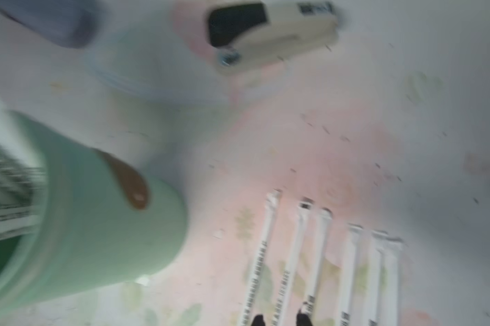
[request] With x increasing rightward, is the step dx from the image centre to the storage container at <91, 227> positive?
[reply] No.
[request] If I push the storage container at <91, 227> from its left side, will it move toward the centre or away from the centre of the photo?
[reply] Toward the centre.
